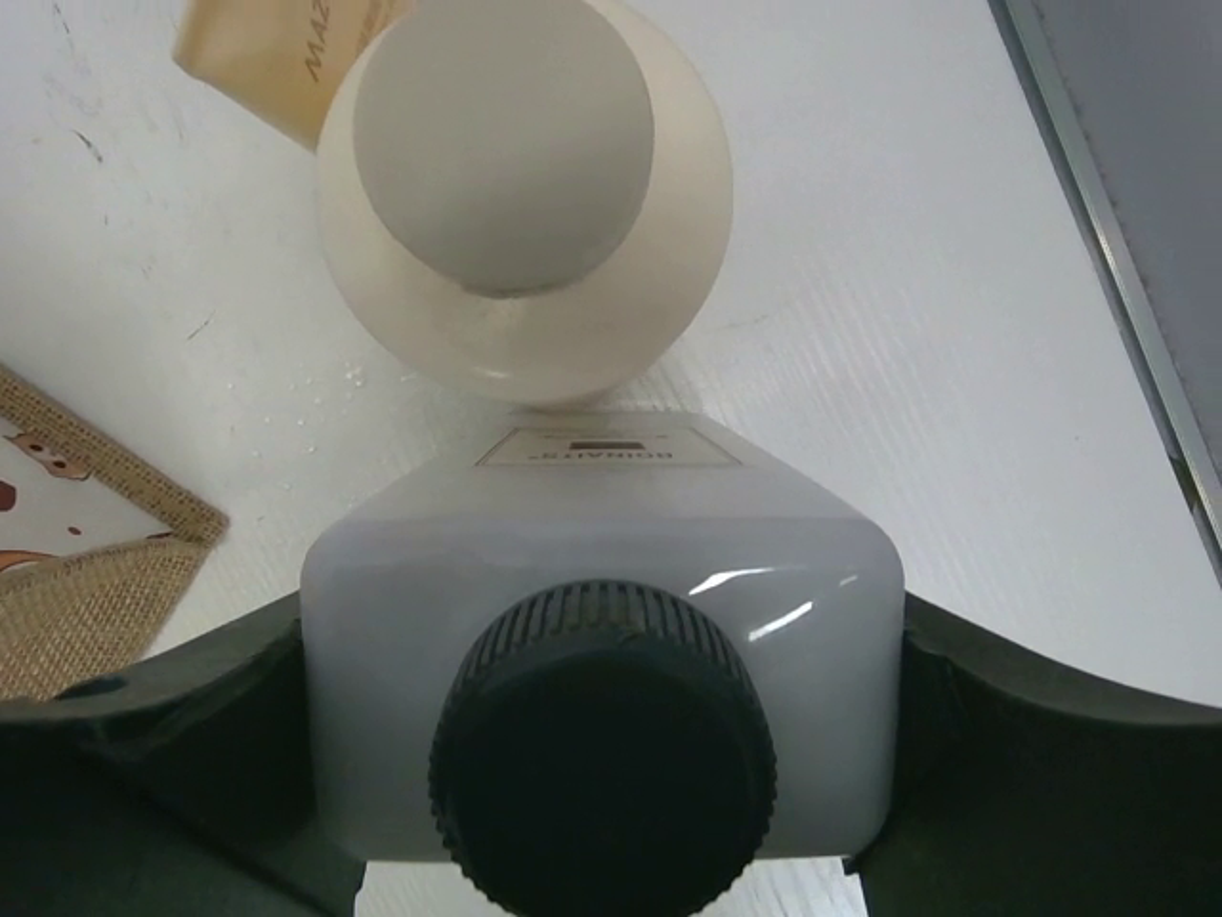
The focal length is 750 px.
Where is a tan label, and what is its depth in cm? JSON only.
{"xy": [287, 56], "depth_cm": 12.2}
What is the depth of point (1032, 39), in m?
0.28
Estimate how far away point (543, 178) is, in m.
0.10
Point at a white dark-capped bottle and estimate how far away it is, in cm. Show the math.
Pixel: (602, 574)
Opposite edges: (306, 664), (900, 664)
Apparent size = 900 − 306 = 594 px
Physical size ≈ 7.2 cm
Depth = focal length × physical size ÷ apparent size = 750 × 7.2 ÷ 594 = 9.1 cm
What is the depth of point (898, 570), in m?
0.09
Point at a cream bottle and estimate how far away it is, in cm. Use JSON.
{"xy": [526, 191], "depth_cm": 9.5}
